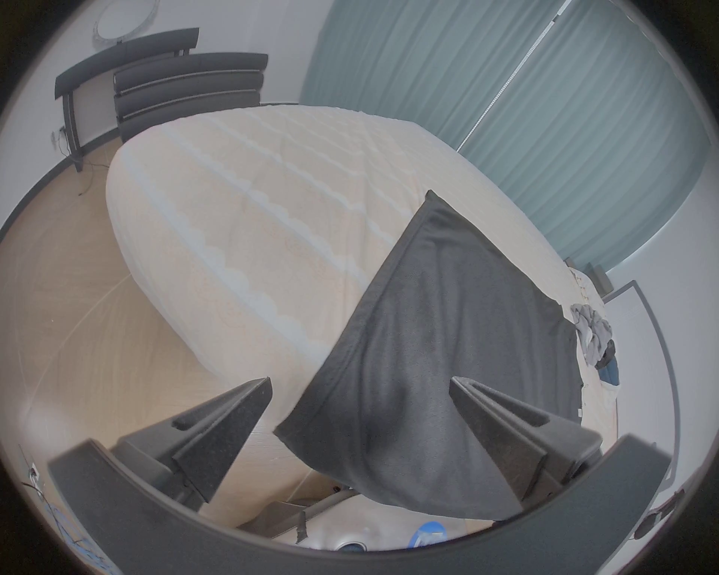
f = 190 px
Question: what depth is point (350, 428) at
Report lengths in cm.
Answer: Roughly 11.5 centimeters from the viewpoint.

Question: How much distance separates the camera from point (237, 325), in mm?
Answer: It's 120 millimeters away.

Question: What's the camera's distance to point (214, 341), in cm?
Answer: I'd say 11.7 centimeters.

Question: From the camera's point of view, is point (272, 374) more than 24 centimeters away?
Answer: No

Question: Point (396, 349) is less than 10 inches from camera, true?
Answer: Yes

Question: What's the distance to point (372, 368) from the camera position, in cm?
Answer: It's roughly 13.9 centimeters from the lens.

